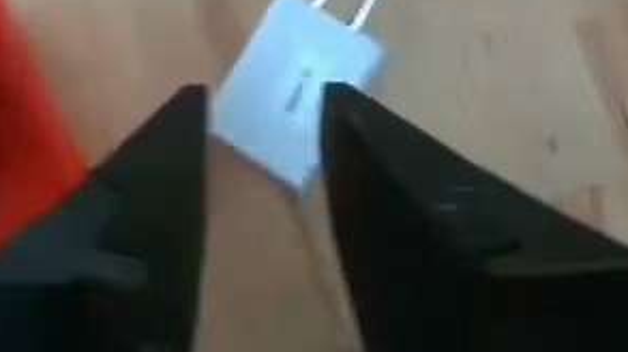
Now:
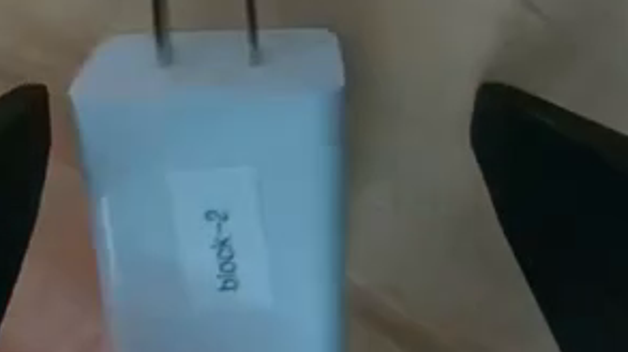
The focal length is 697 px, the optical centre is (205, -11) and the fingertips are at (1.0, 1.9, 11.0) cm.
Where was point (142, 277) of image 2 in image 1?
[250, 80]
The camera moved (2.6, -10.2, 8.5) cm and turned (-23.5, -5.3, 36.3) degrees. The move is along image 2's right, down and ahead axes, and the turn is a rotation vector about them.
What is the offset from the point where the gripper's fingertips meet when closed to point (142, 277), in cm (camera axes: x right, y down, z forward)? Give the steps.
In image 1: (250, 80)
Lens distortion: small
Corrected for the turn = (250, 80) rotated by (23.5, 5.3, -36.3) degrees = (271, -262)
Disparity in y = -262 − 277 = -539 px
Pixels from centre = -262 − (-11) = -251 px
Depth = (focal length × move down − pixels from centre × move ahead) / disparity = (697 × (-10.2) − (-251) × 8.5) / (-539) = (-7109.4 − (-2133.5)) / (-539) = -4975.9 / (-539) = 9.2 cm
Right of the camera = (x − centre x) × depth / focal length = (142 − 205) × 9.2 / 697 = -0.8 cm
Down from the camera = (y − centre y) × depth / focal length = (277 − (-11)) × 9.2 / 697 = 3.8 cm
Offset = (right, down, depth) − fingertips = (-0.8, 3.8, 9.2) − (1.0, 1.9, 11.0) = (-1.8, 1.9, -1.8) cm
Between the fingers? maybe
